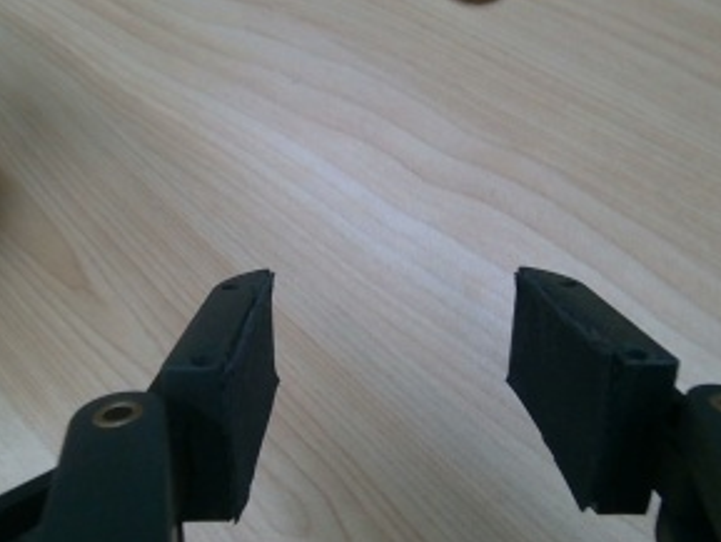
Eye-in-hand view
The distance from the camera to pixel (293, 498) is 151 millimeters.
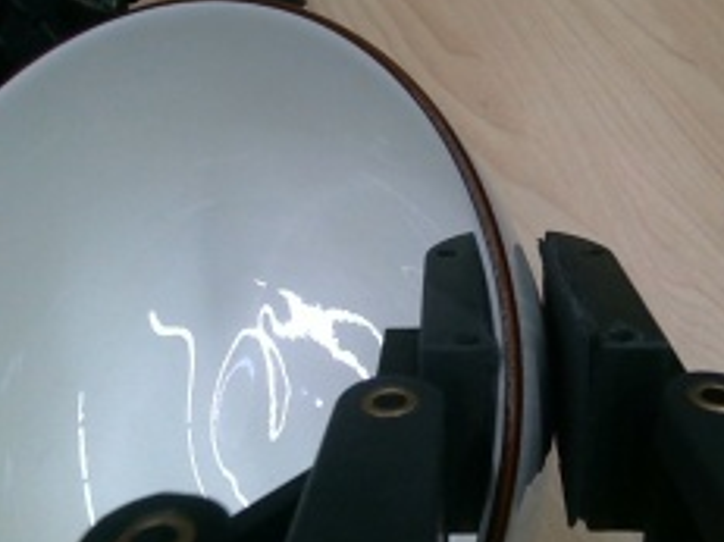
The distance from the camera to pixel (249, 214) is 177 millimeters.
